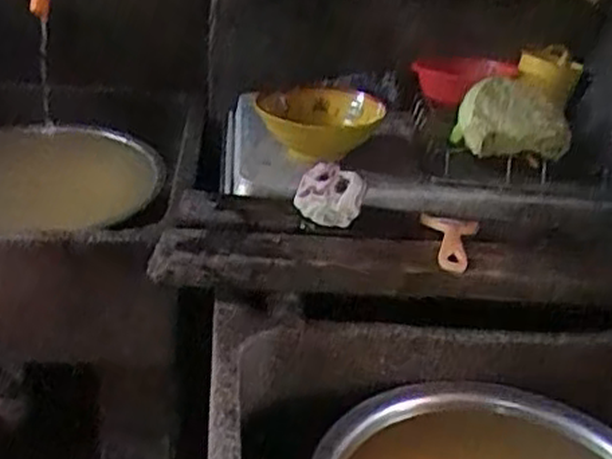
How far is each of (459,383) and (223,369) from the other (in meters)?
0.262

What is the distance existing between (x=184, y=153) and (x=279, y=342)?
78.2 centimetres

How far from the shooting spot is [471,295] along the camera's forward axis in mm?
824

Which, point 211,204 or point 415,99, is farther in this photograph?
point 415,99

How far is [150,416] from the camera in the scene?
3.863 feet

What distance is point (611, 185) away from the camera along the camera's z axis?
94.4cm

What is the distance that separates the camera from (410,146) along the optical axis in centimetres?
105.2

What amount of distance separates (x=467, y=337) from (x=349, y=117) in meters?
0.355

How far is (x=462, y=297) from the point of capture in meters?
0.824

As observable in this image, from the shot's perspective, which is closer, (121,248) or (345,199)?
(345,199)

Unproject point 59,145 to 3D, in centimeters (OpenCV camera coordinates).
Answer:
(-40.7, -13.9, 125.5)

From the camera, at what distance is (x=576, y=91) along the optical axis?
122.9cm

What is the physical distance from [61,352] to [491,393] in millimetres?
561

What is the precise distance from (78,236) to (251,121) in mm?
291

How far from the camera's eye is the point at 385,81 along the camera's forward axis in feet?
3.885

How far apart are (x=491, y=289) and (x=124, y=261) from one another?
1.469 feet

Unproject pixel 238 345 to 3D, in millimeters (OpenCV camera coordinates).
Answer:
(-64, 109, 716)

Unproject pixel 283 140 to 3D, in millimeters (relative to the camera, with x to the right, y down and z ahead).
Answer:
(-28, -114, 974)

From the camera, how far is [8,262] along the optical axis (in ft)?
3.189

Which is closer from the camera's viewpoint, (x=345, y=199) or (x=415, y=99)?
(x=345, y=199)

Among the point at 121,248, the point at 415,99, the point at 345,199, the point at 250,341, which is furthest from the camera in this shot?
the point at 415,99

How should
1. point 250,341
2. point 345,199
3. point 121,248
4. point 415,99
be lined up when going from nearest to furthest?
point 250,341 < point 345,199 < point 121,248 < point 415,99

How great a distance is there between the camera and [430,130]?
1127mm
